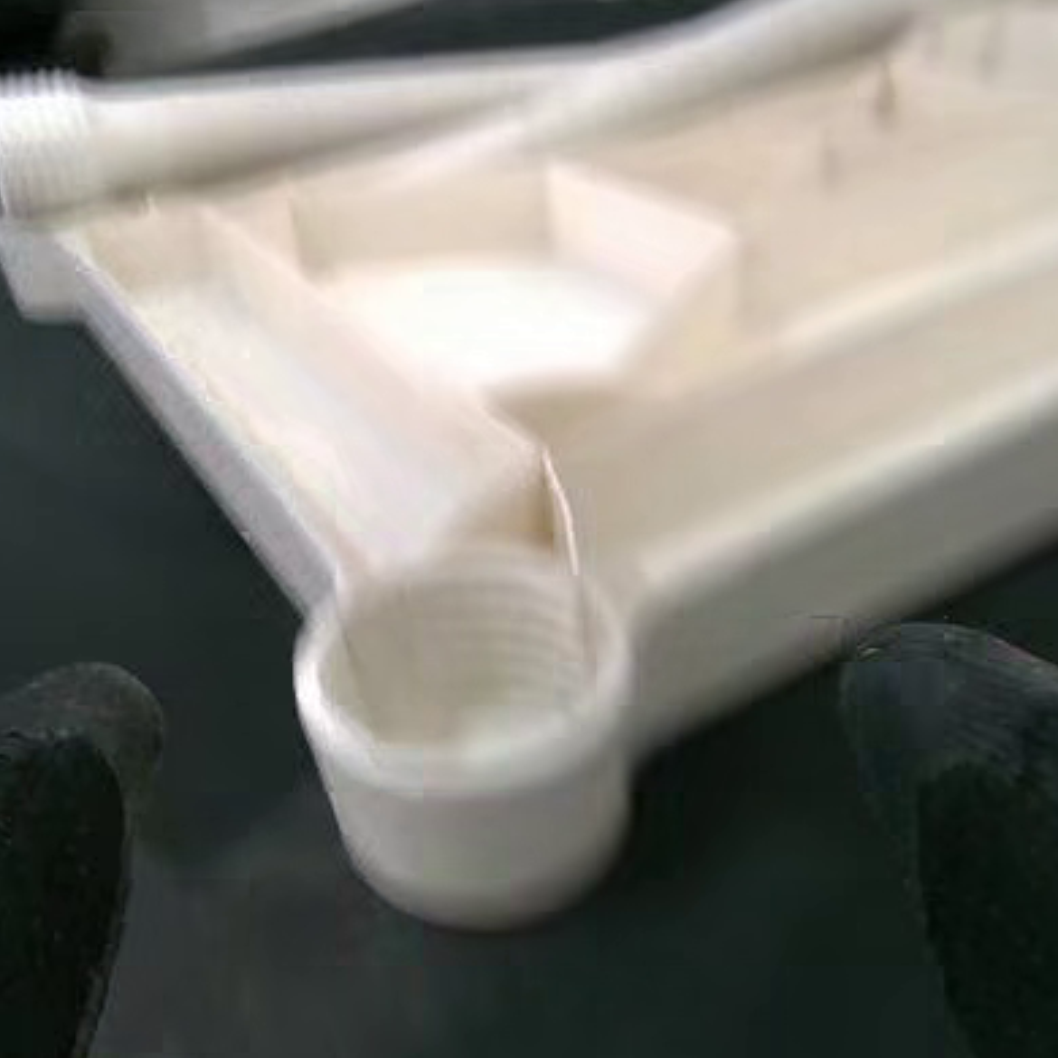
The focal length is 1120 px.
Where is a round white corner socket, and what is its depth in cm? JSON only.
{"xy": [462, 682], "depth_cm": 19.9}
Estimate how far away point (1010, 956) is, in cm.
7.6
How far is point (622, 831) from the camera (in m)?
0.198
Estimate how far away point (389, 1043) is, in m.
0.180
